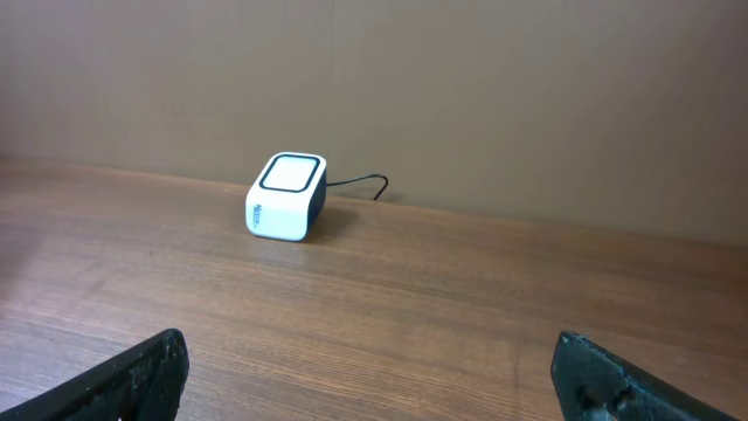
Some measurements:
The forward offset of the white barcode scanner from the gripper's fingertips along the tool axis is 16 inches.
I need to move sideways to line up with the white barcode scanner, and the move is 5 inches to the left.
